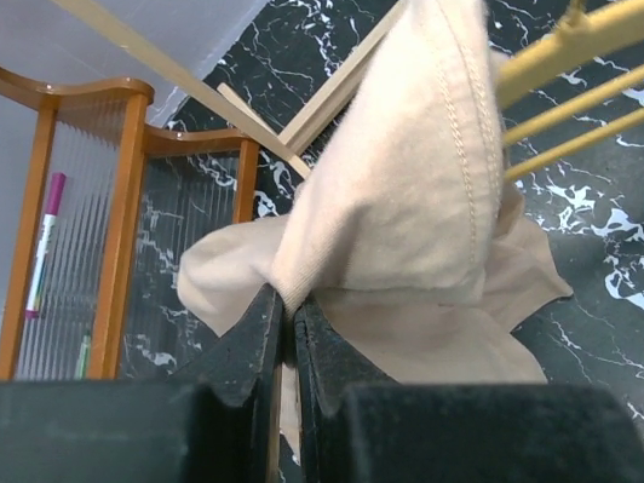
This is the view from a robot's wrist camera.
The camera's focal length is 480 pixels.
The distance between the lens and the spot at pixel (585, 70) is 433 mm.
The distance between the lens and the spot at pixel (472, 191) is 128 mm.
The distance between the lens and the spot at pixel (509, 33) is 465 mm.
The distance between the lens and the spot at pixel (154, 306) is 576 mm.
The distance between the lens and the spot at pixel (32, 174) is 463 mm.
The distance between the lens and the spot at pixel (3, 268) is 631 mm.
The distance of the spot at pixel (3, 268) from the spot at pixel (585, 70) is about 732 mm.
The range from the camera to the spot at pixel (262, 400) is 66 mm.
